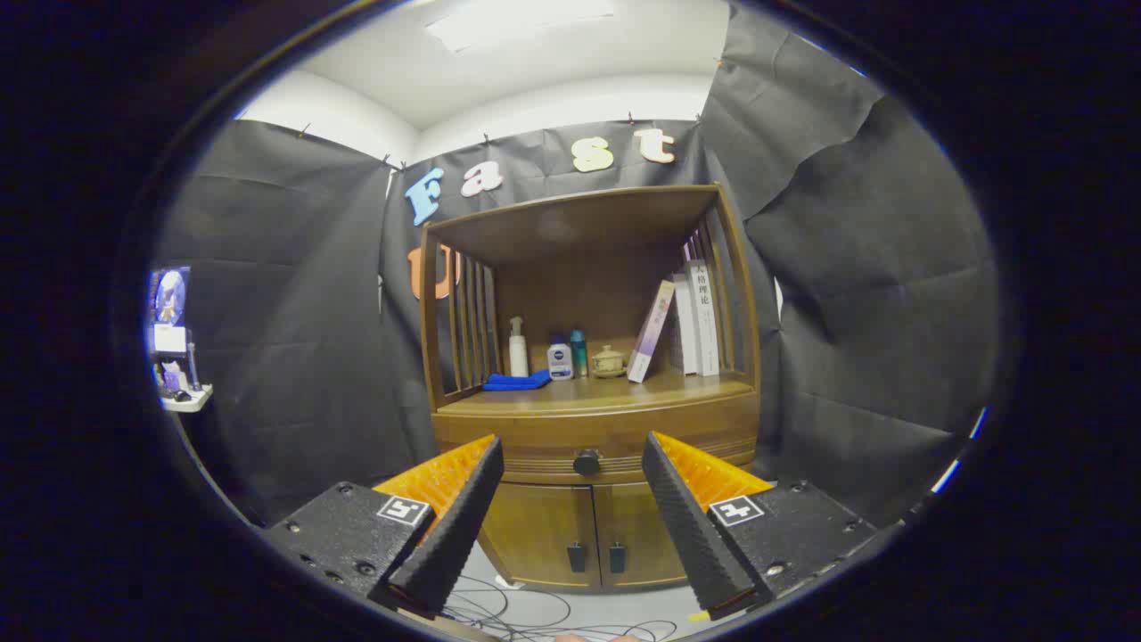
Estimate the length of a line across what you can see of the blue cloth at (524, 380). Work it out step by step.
Actual span: about 15.9 cm
Endpoints: (484, 384), (550, 378)
Apparent span = sqrt((550 - 484)^2 + (384 - 378)^2) = 66 px
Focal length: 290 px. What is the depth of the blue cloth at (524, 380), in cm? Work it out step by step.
Distance = focal length * actual span / apparent span = 290 * 15.9 / 66 = 69.9 cm
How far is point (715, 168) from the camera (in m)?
1.042
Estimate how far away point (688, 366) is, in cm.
58.9
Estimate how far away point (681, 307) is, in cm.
59.5
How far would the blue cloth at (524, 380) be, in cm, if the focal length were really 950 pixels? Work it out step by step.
Distance = focal length * actual span / apparent span = 950 * 15.9 / 66 = 228.9 cm
